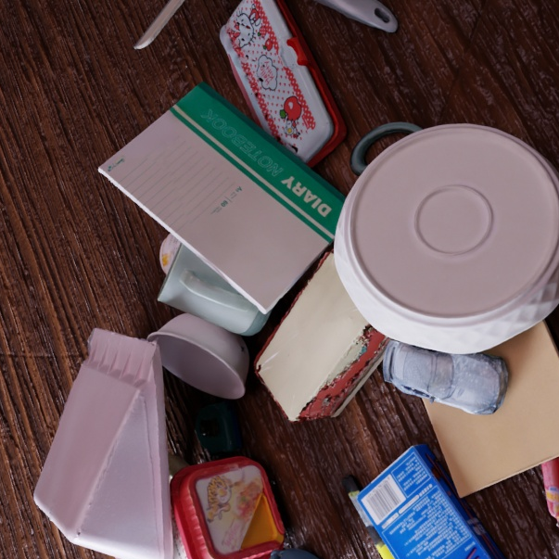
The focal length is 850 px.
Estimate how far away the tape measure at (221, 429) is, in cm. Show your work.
Endpoints: (219, 401), (219, 457)
Actual span ≈ 6.3 cm
Span in the image = 457 - 401 = 56 px
Depth = focal length * actual span / span in the image = 850 * 6.3 / 56 = 95.6 cm
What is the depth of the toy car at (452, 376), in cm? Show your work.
Endpoints: (381, 369), (507, 387)
Actual span ≈ 11.2 cm
Span in the image = sqrt((507 - 381)^2 + (387 - 369)^2) = 127 px
Depth = focal length * actual span / span in the image = 850 * 11.2 / 127 = 75.0 cm
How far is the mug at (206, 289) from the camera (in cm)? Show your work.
Endpoints: (165, 267), (268, 317)
Actual span ≈ 11.4 cm
Span in the image = sqrt((268 - 165)^2 + (317 - 267)^2) = 114 px
Depth = focal length * actual span / span in the image = 850 * 11.4 / 114 = 85.0 cm
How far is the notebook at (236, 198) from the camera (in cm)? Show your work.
Endpoints: (149, 125), (311, 265)
Actual span ≈ 20.7 cm
Span in the image = sqrt((311 - 149)^2 + (265 - 125)^2) = 214 px
Depth = focal length * actual span / span in the image = 850 * 20.7 / 214 = 82.2 cm
